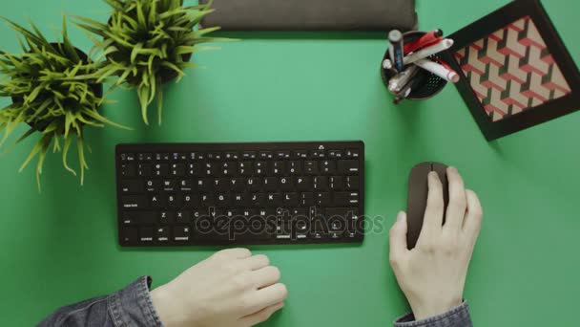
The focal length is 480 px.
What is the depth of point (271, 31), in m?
0.57
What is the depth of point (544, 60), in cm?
45.5
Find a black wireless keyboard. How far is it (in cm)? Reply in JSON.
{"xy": [239, 193], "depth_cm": 55.9}
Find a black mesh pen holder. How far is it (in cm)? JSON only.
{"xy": [423, 74], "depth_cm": 52.1}
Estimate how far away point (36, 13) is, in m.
0.56
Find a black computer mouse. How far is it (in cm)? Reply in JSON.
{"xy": [422, 197], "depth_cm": 57.3}
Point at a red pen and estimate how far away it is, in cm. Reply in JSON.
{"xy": [424, 41], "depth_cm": 47.8}
